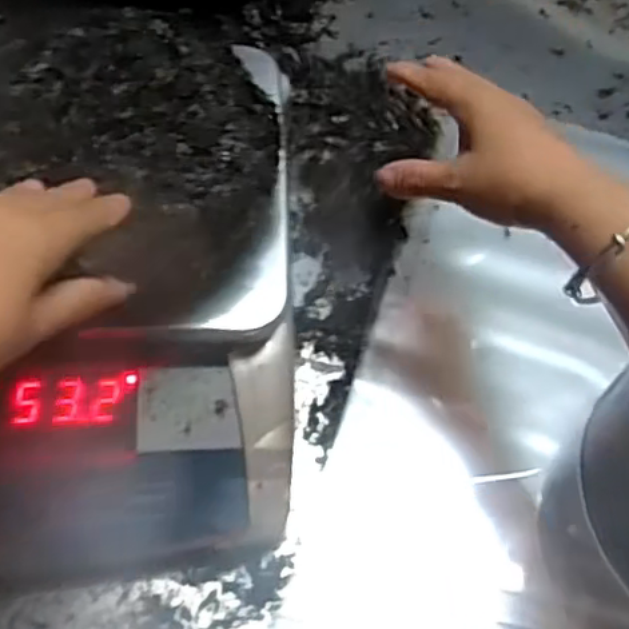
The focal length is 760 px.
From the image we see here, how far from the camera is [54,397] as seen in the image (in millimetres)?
447

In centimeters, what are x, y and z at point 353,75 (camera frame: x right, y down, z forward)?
(3.5, -21.5, 65.3)

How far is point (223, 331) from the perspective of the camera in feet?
1.44

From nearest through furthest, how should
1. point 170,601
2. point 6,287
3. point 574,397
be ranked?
point 6,287 → point 170,601 → point 574,397

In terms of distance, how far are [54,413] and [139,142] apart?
15.5 centimetres

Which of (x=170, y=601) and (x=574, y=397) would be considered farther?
(x=574, y=397)

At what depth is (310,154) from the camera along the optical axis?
1.971 ft

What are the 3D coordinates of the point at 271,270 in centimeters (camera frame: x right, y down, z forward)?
(-2.3, -2.8, 44.5)

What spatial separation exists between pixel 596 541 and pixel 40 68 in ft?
1.42

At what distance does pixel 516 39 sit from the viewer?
2.245 ft

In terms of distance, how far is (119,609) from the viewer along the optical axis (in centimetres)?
45.5

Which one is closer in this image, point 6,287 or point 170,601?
point 6,287

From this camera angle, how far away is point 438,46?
68.0 cm

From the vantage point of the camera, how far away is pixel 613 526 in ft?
1.54

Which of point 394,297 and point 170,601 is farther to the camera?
point 394,297

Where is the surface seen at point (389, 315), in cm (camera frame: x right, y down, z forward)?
(5.5, -0.2, 54.3)

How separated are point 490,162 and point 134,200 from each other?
0.18m

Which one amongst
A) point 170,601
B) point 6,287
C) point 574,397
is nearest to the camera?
point 6,287

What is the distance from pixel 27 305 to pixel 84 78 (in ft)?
0.57

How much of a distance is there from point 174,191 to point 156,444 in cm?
13.9

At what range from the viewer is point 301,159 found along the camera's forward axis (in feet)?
1.97

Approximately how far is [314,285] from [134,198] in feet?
0.60

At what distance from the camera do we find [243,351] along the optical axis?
44.5 cm
